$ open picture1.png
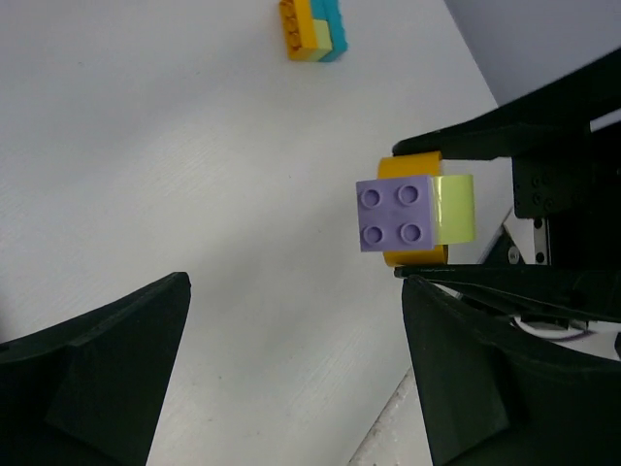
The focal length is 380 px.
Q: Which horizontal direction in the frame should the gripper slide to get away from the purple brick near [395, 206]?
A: left
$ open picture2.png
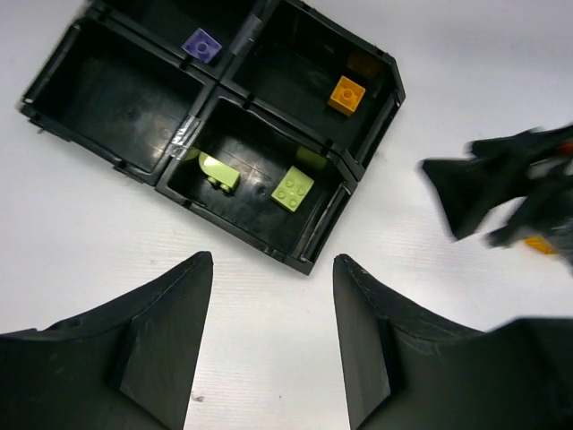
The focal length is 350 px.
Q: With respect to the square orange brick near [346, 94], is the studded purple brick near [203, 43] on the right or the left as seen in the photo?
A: left
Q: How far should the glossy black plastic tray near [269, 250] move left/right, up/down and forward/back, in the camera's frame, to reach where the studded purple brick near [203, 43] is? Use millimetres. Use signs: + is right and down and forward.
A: [-77, -228, 56]
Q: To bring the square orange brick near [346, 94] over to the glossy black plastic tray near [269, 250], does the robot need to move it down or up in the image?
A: down
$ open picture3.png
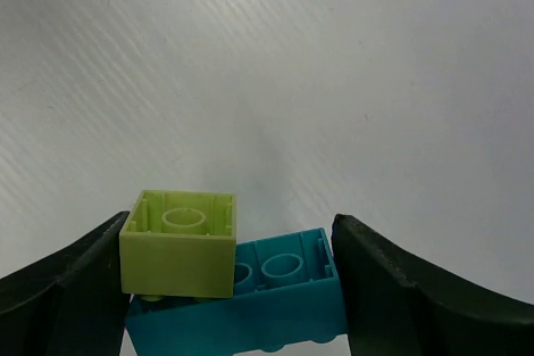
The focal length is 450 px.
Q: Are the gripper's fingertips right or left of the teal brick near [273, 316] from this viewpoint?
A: left
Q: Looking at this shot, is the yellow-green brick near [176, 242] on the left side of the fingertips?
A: Yes
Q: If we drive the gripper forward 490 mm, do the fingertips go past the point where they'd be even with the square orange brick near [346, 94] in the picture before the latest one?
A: Yes
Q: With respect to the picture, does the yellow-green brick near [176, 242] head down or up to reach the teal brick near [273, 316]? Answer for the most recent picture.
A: down
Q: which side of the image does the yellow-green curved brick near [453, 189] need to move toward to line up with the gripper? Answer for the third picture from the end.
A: left
